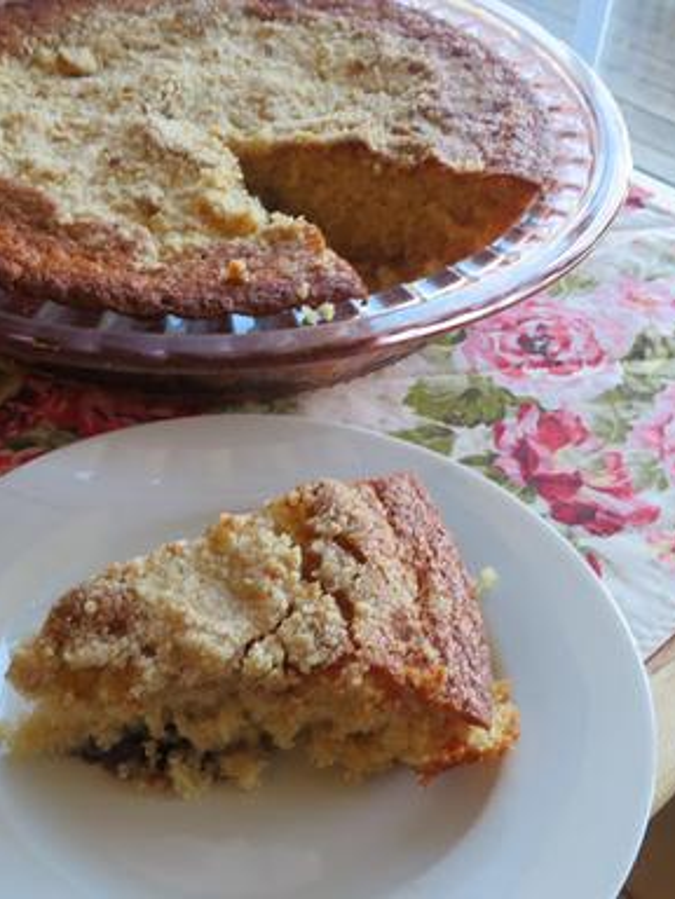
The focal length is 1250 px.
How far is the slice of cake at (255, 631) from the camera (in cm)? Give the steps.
Opposite edges: (0, 736), (514, 701)
Real size ≈ 10.8 cm
Size in pixels = sqrt((514 - 0)^2 + (736 - 701)^2) = 515 px
Distance from the camera = focal length * real size / size in pixels = 1250 * 10.8 / 515 = 26.2 cm
